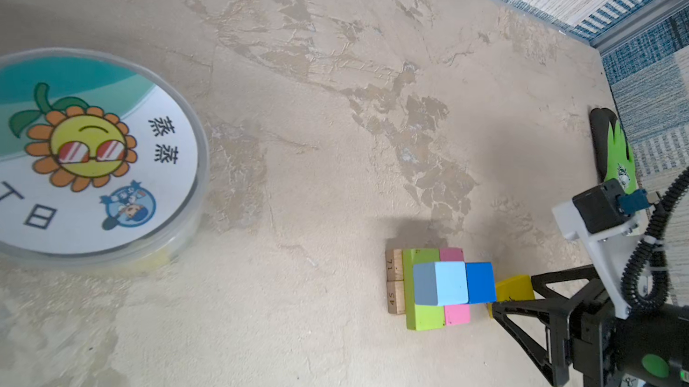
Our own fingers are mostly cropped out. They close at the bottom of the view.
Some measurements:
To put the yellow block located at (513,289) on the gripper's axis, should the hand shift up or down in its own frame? down
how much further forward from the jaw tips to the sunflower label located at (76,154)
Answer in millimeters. 56
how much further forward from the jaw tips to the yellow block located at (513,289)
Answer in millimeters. 195
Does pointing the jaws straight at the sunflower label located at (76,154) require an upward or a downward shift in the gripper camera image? up
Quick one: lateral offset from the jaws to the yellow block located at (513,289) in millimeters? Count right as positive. 133
